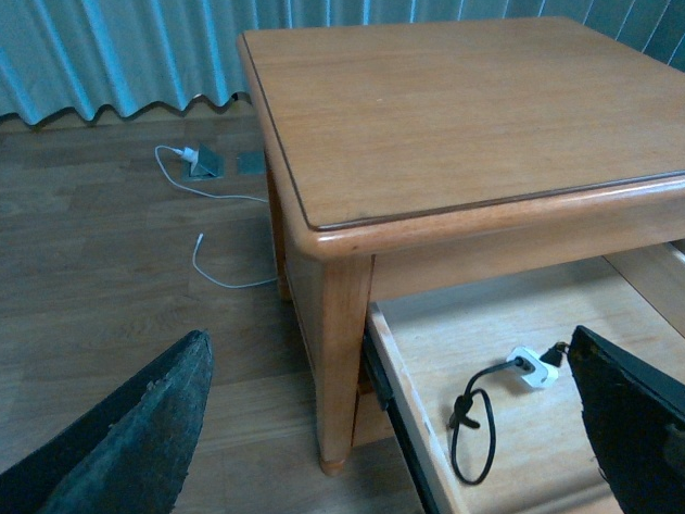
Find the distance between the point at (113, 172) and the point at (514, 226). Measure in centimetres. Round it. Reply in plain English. The 3D distance between the point at (113, 172) and the point at (514, 226) comes to 118 centimetres.
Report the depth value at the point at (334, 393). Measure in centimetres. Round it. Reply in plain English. The depth of the point at (334, 393) is 44 centimetres.
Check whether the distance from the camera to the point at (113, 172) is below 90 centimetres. no
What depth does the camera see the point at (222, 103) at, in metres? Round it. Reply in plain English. Measured from the camera, the point at (222, 103) is 1.43 metres away.
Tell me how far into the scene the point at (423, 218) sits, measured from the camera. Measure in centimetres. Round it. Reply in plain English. In camera coordinates, the point at (423, 218) has a depth of 29 centimetres.
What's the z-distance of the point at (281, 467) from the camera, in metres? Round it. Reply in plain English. The point at (281, 467) sits 0.66 metres from the camera.
